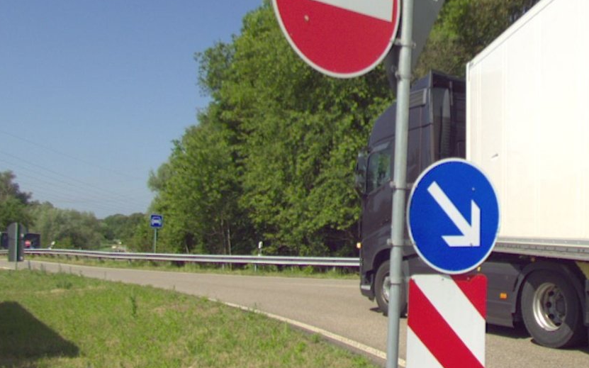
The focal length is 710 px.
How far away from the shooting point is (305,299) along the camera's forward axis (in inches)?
631

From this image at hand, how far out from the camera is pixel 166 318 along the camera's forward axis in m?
11.4

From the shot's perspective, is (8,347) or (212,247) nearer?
(8,347)

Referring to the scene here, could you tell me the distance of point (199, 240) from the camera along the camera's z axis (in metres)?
44.3

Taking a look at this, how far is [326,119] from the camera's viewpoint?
31709mm

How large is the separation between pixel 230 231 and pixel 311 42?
40.6m

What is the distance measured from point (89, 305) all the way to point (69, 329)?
13.0ft

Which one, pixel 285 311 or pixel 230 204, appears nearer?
pixel 285 311

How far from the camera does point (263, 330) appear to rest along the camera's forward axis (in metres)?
9.37

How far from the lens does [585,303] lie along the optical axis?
8095mm

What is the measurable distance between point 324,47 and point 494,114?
7.55 metres

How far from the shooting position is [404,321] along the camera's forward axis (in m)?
11.3

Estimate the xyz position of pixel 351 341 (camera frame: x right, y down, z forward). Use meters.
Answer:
(0.75, 1.99, 9.08)

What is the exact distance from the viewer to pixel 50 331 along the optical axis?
33.1 feet

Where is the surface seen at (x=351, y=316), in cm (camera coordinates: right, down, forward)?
(101, 226, 1232)

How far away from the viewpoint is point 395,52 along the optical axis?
361 cm

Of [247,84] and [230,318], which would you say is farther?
[247,84]

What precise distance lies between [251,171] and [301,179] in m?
7.70

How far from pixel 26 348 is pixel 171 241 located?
36.9 m

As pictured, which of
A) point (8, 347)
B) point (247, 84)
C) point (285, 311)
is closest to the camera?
point (8, 347)

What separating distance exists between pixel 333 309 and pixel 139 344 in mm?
5336

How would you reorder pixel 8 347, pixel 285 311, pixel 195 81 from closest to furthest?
1. pixel 8 347
2. pixel 285 311
3. pixel 195 81

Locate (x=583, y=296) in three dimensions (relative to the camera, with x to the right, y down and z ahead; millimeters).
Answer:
(3446, 1285, 8052)
